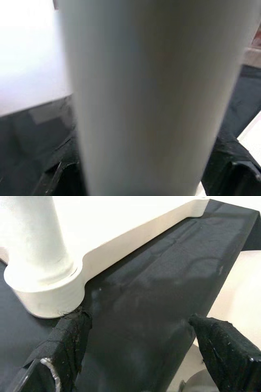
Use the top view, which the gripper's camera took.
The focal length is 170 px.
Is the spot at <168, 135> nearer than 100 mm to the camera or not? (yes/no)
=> yes
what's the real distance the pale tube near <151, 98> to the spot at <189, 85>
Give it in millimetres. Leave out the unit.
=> 11
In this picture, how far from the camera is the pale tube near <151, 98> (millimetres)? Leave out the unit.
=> 46
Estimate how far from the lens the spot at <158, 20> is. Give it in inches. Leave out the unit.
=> 1.5
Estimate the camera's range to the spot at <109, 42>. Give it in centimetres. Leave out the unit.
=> 4.2
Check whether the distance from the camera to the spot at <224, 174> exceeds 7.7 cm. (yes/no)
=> no
